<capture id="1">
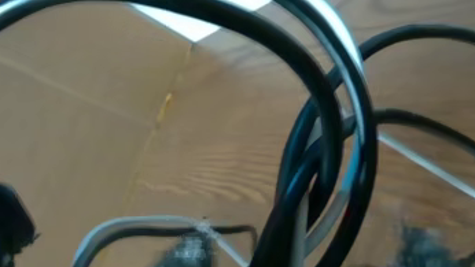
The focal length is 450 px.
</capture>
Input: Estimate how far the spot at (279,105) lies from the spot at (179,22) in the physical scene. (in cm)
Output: Measured point to point, the spot at (179,22) and the spot at (279,105) are 48.1 cm apart.
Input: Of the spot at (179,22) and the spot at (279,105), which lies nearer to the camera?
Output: Between the spot at (179,22) and the spot at (279,105), the one that comes first in depth is the spot at (279,105).
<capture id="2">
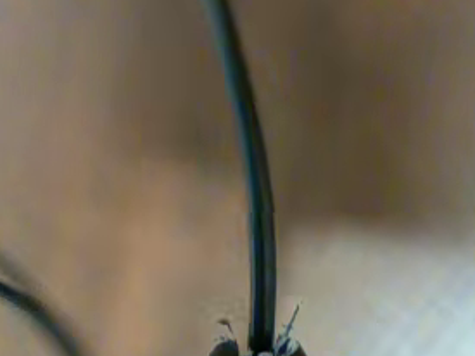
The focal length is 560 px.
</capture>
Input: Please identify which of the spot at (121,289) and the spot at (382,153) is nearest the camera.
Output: Comparing the spot at (121,289) with the spot at (382,153), the nearer to the camera is the spot at (382,153).
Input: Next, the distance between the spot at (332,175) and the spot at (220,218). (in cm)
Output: Going straight from the spot at (332,175) to the spot at (220,218) covers 3.1 cm.
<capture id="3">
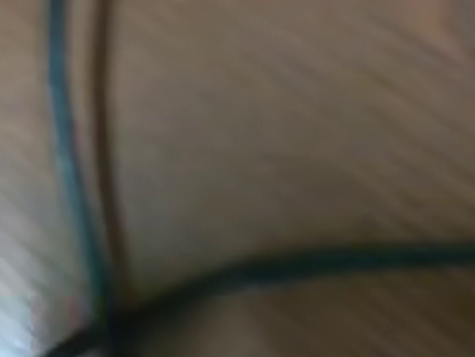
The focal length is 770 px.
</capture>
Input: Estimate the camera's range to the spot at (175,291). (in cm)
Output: Along the camera's viewing axis, the spot at (175,291) is 16.3 cm out.
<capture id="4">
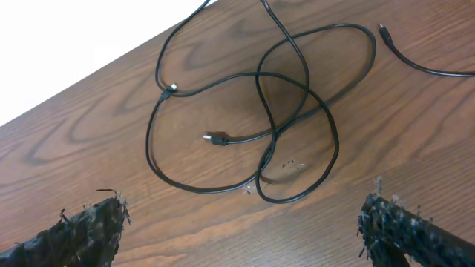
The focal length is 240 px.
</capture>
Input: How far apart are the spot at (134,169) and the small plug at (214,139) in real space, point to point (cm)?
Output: Taking depth into account, the spot at (134,169) and the small plug at (214,139) are 13.5 cm apart.
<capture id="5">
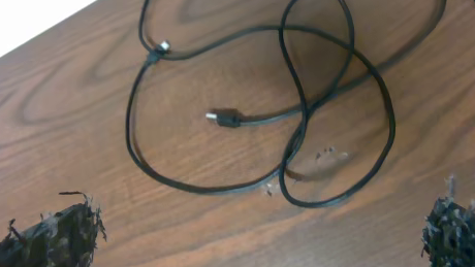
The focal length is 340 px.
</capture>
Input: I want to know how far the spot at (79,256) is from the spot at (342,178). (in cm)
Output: Between the spot at (79,256) and the spot at (342,178), the distance is 23.3 cm.
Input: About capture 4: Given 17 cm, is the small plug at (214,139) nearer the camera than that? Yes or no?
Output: No.
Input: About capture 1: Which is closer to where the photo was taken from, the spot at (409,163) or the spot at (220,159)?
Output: Comparing the spot at (409,163) and the spot at (220,159), the smaller distance from the camera belongs to the spot at (409,163).
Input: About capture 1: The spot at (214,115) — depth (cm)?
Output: The camera sees the spot at (214,115) at a depth of 76.0 cm.
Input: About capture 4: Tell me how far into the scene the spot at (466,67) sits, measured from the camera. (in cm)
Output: The photo places the spot at (466,67) at a depth of 27.0 cm.
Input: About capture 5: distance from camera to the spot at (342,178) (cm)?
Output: The spot at (342,178) lies at roughly 28.4 cm from the camera.
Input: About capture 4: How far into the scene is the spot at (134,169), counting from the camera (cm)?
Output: The photo places the spot at (134,169) at a depth of 35.7 cm.
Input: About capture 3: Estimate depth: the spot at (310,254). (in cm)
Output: Seen from the camera, the spot at (310,254) lies at a depth of 16.6 cm.
